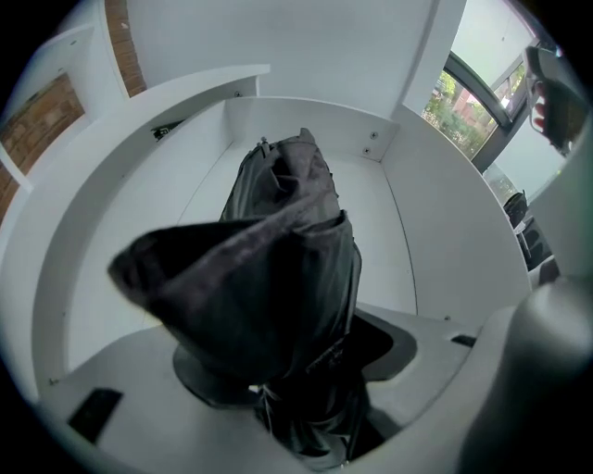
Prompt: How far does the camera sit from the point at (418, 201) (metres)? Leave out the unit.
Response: 0.370

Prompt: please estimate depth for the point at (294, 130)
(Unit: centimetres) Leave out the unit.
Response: 52.9

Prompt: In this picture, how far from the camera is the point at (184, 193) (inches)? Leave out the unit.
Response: 15.2

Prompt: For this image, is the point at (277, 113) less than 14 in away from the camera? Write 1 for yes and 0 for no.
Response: 0

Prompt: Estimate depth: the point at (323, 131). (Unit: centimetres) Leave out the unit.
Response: 52.9

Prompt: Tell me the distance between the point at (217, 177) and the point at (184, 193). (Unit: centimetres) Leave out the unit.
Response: 12.7

